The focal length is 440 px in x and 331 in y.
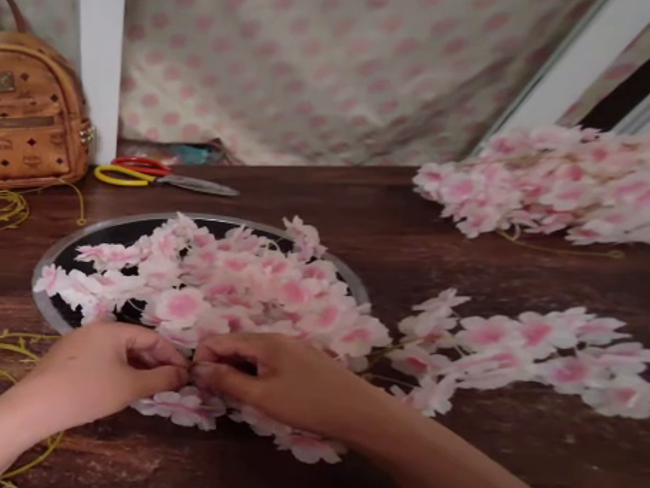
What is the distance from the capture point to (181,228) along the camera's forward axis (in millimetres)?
462

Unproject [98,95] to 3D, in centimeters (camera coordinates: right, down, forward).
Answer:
(-27.5, -27.1, 58.9)

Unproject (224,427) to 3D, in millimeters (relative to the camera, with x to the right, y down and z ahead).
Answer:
(-52, 160, 290)

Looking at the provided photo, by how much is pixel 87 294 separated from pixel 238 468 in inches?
7.77

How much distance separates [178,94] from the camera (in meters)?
0.741

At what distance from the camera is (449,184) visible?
637mm

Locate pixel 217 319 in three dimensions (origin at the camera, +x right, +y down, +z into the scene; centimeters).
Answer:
(-7.0, 7.3, 35.0)

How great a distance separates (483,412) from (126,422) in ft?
0.833

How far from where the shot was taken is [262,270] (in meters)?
0.375

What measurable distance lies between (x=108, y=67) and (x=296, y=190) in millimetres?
318

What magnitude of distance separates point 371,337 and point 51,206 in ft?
1.313

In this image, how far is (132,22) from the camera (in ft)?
2.172

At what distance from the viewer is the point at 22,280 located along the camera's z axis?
1.178ft

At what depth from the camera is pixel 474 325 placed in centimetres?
42.9

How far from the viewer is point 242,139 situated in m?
0.866

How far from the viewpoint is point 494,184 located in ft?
2.132
